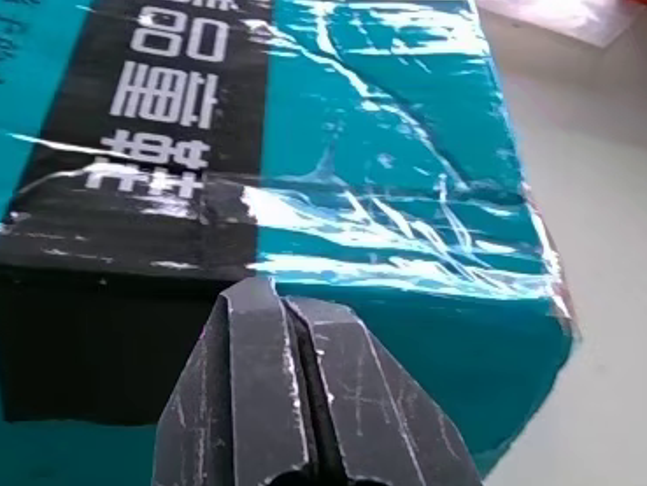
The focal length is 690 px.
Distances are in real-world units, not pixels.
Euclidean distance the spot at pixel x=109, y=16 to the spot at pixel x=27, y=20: 1.7 centimeters.
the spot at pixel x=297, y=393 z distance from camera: 7.1 centimeters.
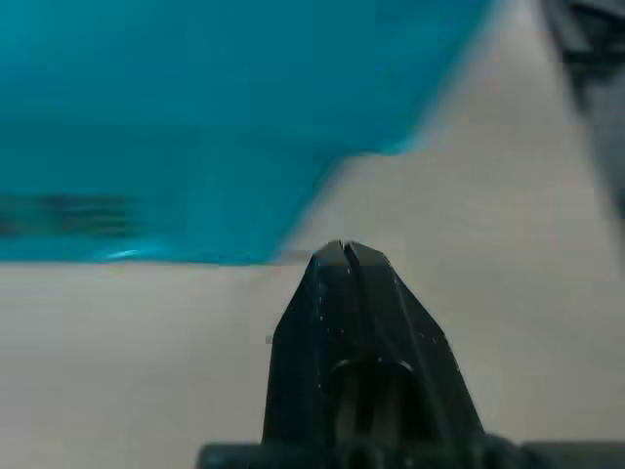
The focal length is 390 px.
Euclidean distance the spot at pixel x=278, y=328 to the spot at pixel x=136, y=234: 5.8 centimeters.
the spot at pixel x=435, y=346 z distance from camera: 6.4 centimeters.
